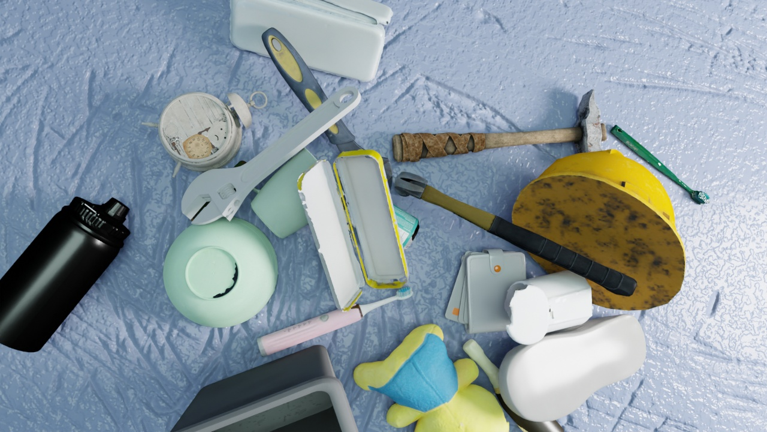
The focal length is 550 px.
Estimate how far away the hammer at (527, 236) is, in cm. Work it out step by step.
Edges: (394, 178), (635, 290)
Actual size across the line of sight ≈ 34.4 cm
Size in pixels = sqrt((635 - 394)^2 + (290 - 178)^2) = 266 px
Distance from the camera = focal length * actual size / size in pixels = 550 * 34.4 / 266 = 71.1 cm
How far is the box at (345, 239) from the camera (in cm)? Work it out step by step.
Edges: (343, 152), (384, 288)
Actual size across the line of sight ≈ 18.2 cm
Size in pixels = sqrt((384 - 343)^2 + (288 - 152)^2) = 142 px
Distance from the camera = focal length * actual size / size in pixels = 550 * 18.2 / 142 = 70.5 cm
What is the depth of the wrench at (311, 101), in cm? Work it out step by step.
Edges: (262, 34), (390, 185)
Actual size across the line of sight ≈ 26.9 cm
Size in pixels = sqrt((390 - 262)^2 + (185 - 34)^2) = 198 px
Distance from the camera = focal length * actual size / size in pixels = 550 * 26.9 / 198 = 74.7 cm
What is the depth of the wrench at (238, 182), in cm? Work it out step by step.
Edges: (194, 224), (348, 86)
Actual size across the line of sight ≈ 26.8 cm
Size in pixels = sqrt((348 - 194)^2 + (224 - 86)^2) = 207 px
Distance from the camera = focal length * actual size / size in pixels = 550 * 26.8 / 207 = 71.2 cm
